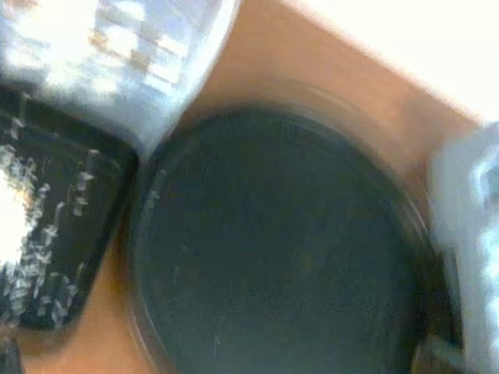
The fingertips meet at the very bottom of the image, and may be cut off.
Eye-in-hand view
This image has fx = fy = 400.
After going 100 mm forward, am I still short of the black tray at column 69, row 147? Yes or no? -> yes
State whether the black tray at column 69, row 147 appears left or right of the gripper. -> left
